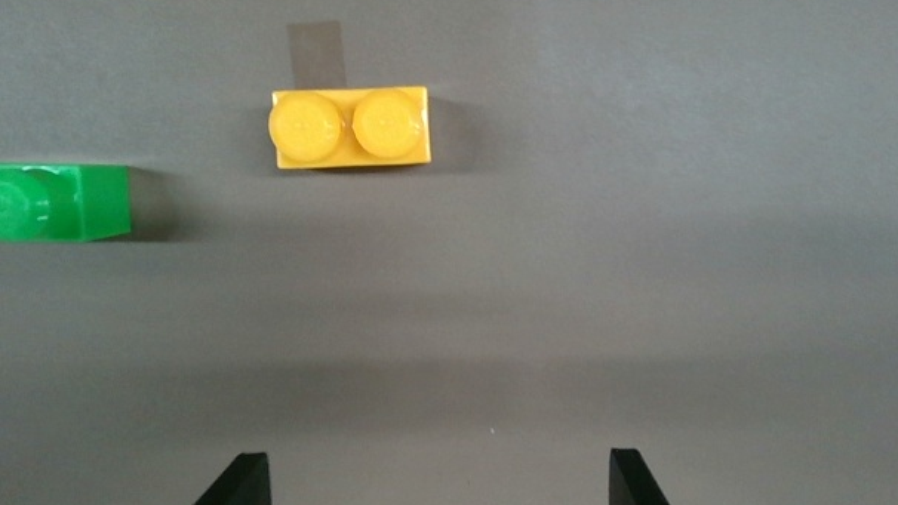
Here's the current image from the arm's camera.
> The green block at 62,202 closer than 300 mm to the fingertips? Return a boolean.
True
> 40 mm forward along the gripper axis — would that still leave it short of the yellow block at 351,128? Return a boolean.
True
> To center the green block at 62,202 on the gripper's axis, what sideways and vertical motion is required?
149 mm to the left, then 74 mm up.
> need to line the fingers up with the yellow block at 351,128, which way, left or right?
Left.
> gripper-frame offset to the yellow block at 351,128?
41 mm to the left, then 103 mm up, then 75 mm forward.
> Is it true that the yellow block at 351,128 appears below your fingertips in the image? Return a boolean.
False.
